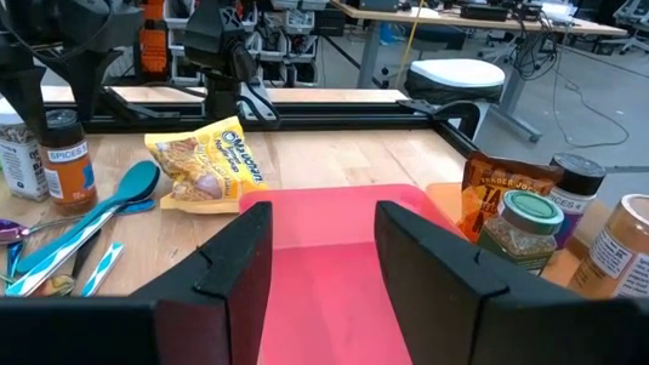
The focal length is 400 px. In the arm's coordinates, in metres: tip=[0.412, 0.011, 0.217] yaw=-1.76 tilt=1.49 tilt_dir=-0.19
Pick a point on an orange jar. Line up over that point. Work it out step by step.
Orange jar: pixel (68, 172)
Spot straight below the gripper: below the image
Gap right in the image ≈ -0.220 m
Gap up in the image ≈ 0.252 m
Image right, in the arm's axes = (cos(yaw), sin(yaw)) = (cos(-1.76), sin(-1.76)) = (-0.188, -0.982)
Image up, in the arm's axes = (-sin(yaw), cos(yaw)) = (0.982, -0.188)
Move = gap right · image right + gap up · image up = -0.220 · (-0.188, -0.982) + 0.252 · (0.982, -0.188) = (0.289, 0.169) m
Goal = tip + move = (0.412, 0.011) + (0.289, 0.169) = (0.701, 0.180) m
Distance to move = √(0.289² + 0.169²) = 0.335 m
Lined up before the move (within 0.02 m)? 0.335 ≥ 0.02, so no
